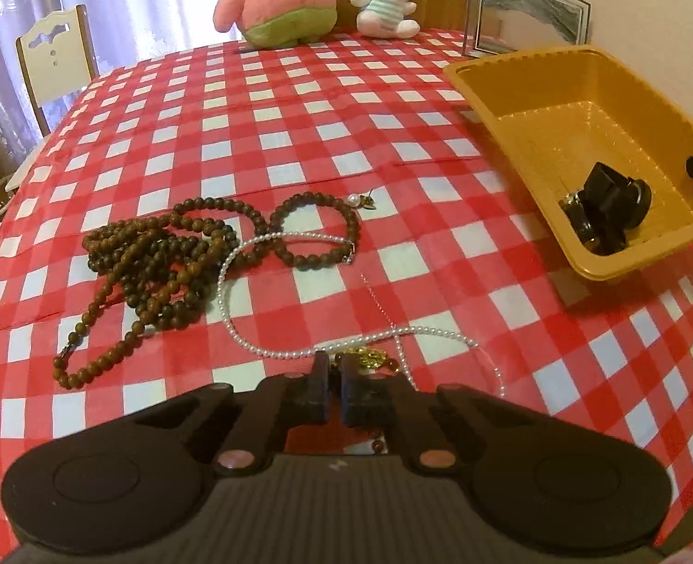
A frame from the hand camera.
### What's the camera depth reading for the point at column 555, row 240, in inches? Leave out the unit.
8.7

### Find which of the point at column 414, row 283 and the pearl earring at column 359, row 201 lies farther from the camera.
pearl earring at column 359, row 201

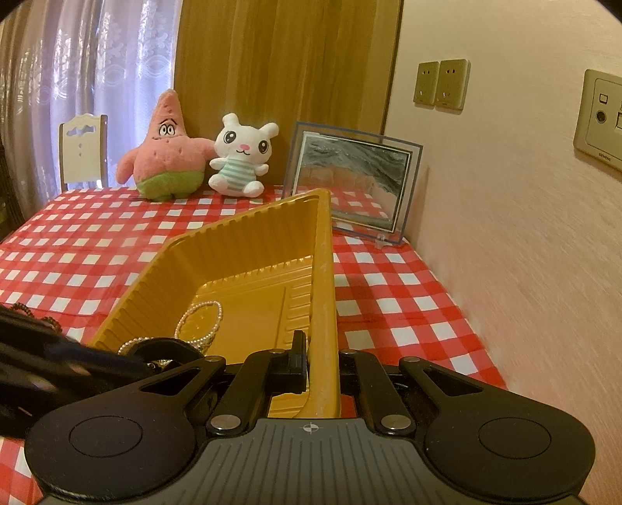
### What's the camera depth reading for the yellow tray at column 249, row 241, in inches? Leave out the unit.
12.1

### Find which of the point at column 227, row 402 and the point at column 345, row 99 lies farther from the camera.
point at column 345, row 99

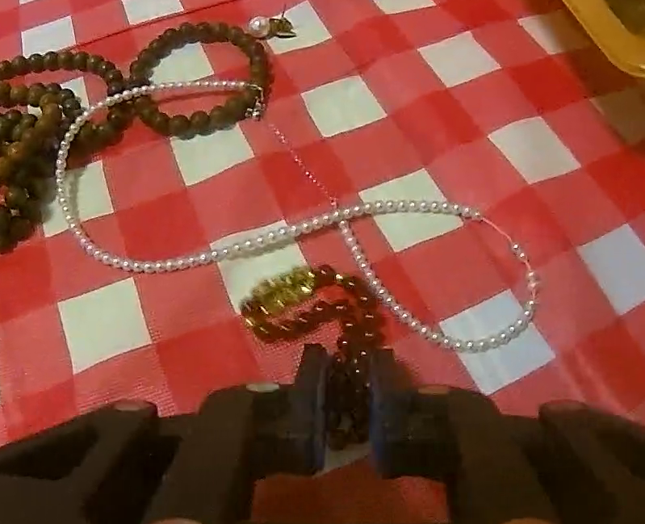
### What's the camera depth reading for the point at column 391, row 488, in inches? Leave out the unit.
5.9

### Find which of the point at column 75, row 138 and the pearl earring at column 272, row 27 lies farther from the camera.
pearl earring at column 272, row 27

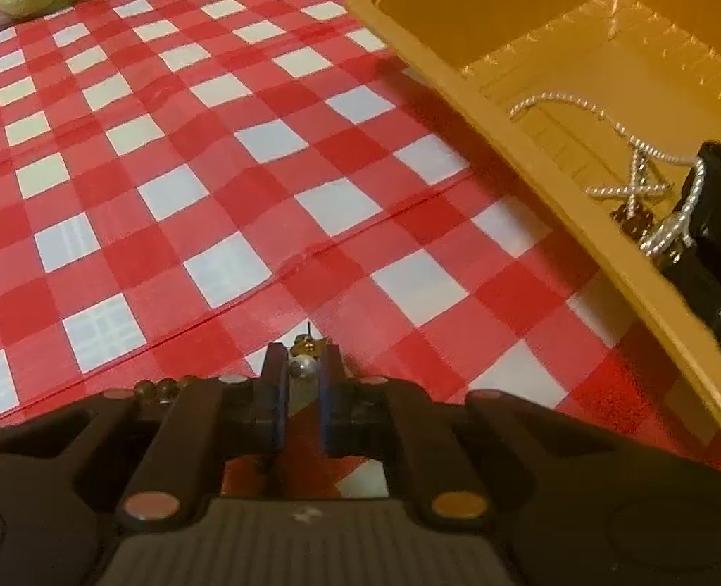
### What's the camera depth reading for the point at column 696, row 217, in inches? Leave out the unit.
6.0

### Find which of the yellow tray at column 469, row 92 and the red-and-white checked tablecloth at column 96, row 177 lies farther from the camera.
red-and-white checked tablecloth

